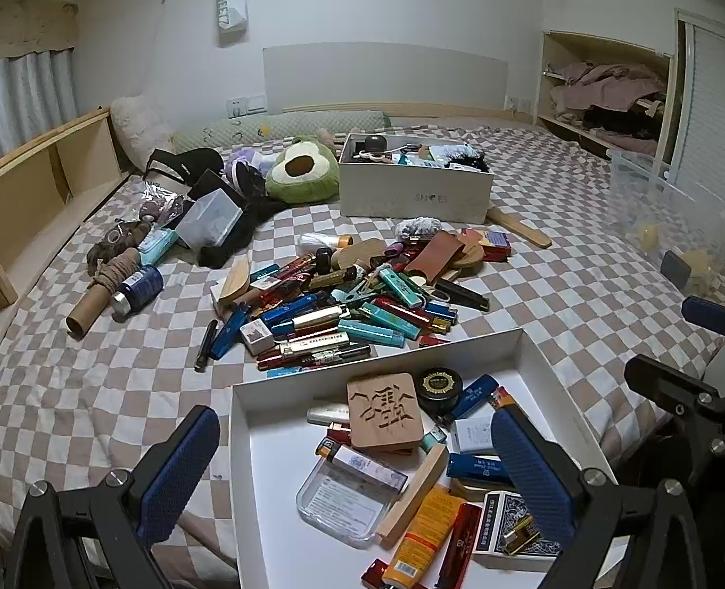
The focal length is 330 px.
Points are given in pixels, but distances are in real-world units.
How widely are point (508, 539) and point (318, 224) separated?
1.925 ft

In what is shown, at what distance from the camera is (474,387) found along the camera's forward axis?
315 mm

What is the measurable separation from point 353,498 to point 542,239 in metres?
0.573

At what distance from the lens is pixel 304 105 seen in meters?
1.213

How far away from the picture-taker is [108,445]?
0.236m

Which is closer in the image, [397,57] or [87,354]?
[87,354]

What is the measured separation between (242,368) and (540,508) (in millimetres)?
346

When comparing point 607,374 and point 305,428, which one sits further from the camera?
point 607,374

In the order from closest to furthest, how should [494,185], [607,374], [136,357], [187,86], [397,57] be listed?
[607,374] → [136,357] → [494,185] → [187,86] → [397,57]

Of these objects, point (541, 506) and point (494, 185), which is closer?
point (541, 506)

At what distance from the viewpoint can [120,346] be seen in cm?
35.8

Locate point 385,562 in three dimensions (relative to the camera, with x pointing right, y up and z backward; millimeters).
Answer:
(20, -211, -195)

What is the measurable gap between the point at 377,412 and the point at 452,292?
224mm

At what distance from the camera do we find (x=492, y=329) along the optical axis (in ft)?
1.313

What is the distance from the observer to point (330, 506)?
23.0 cm

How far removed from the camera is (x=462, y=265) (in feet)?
1.575

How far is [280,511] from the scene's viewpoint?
8.99 inches

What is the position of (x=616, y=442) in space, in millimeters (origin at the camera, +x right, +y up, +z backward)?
(288, -160, -256)

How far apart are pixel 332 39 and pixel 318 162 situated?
34.12 inches

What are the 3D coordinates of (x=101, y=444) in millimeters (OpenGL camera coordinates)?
(-275, -153, -236)

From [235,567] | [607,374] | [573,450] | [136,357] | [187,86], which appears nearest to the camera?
[235,567]

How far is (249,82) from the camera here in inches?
42.91

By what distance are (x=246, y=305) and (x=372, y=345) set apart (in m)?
0.169
